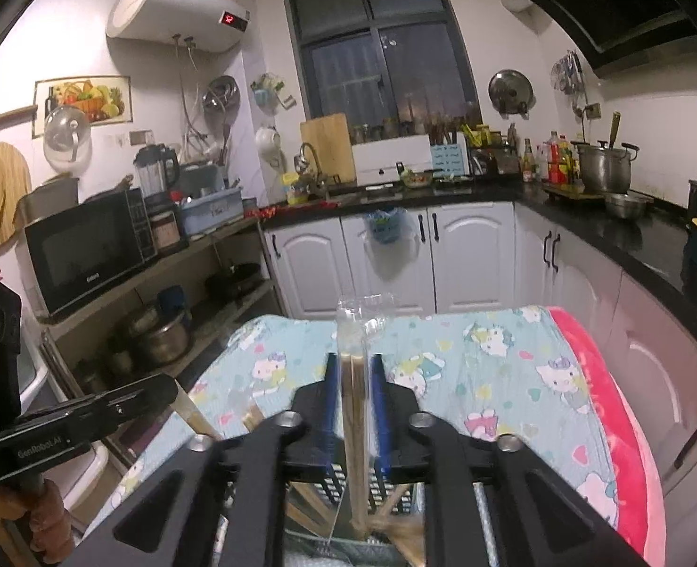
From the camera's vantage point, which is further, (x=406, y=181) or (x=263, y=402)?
(x=406, y=181)

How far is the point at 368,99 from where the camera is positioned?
169.3 centimetres

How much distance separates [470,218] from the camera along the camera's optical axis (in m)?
1.199

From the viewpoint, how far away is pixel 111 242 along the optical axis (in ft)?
2.179

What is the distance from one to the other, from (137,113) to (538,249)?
192.4 centimetres

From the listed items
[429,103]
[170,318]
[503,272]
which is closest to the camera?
[170,318]

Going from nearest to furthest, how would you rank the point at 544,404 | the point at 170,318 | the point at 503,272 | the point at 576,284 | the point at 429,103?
the point at 544,404 → the point at 576,284 → the point at 170,318 → the point at 503,272 → the point at 429,103

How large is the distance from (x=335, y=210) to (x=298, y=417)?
4.369 feet

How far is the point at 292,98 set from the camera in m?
1.660

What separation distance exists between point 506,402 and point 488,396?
0.100 ft

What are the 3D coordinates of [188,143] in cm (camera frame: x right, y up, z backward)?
(-92.5, 81.3, -134.8)

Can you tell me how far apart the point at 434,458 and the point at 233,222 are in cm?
143.3

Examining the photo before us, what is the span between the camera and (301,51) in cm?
159.0

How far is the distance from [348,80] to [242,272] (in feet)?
4.915

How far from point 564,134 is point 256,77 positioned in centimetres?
198.2

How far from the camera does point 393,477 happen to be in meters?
0.064

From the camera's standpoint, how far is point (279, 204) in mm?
1782

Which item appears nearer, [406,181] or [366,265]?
[366,265]

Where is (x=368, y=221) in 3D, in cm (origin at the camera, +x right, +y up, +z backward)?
(9.1, 28.7, -131.8)

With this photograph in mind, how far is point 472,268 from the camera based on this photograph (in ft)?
4.227

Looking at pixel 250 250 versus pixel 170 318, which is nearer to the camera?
pixel 170 318

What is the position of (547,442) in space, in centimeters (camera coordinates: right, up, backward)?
(25.9, -20.4, -26.7)

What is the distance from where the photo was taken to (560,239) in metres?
0.698
